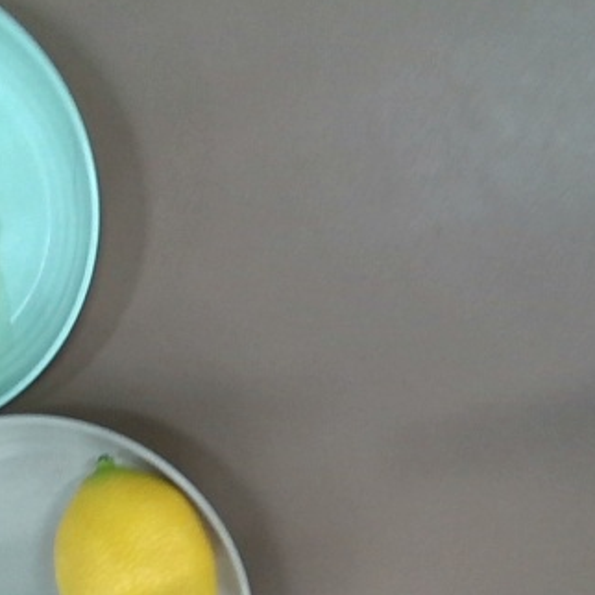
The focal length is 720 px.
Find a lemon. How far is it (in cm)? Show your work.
Position in the image: (133, 551)
Endpoints: (57, 542), (214, 594)
Apparent size = sqrt((214 - 57)**2 + (594 - 542)**2) = 165 px
Real size ~ 6.8 cm
Depth = focal length * real size / apparent size = 720 * 6.8 / 165 = 29.7 cm
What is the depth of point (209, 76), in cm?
30.9
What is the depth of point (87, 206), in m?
0.30
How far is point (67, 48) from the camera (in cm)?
31.1
